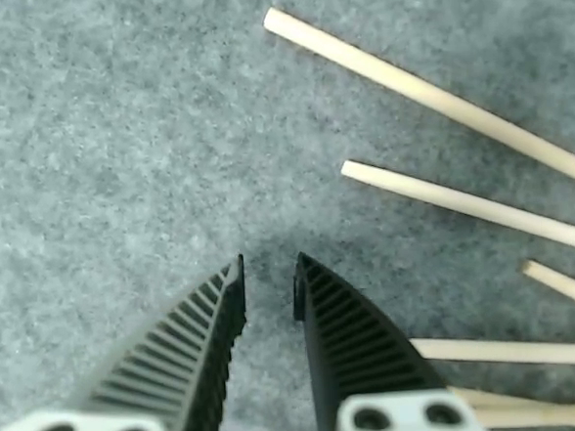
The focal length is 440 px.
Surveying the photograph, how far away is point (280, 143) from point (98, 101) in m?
0.05

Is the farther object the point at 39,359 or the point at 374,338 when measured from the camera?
the point at 39,359

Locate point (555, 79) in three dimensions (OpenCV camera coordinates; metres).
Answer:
(0.070, -0.035, 0.117)

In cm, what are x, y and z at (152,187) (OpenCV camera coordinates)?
(-3.7, -0.8, 12.0)

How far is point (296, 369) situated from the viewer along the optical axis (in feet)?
0.42

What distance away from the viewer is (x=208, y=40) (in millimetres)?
115

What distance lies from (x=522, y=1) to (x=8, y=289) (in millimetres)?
157

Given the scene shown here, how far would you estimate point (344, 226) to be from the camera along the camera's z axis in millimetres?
123

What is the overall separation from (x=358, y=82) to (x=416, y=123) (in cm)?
1.9

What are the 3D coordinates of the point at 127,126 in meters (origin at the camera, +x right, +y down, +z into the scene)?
(-0.043, -0.024, 0.118)

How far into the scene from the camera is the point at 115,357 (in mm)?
87

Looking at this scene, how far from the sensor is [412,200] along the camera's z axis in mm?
122

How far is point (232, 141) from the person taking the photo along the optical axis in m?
0.12

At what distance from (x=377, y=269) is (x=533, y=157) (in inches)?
1.99

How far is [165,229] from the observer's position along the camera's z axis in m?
0.12

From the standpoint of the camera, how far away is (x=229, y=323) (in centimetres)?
10.6

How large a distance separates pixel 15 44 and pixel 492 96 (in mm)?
125

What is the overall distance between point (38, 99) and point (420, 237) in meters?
0.11

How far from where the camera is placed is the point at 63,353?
0.13 m
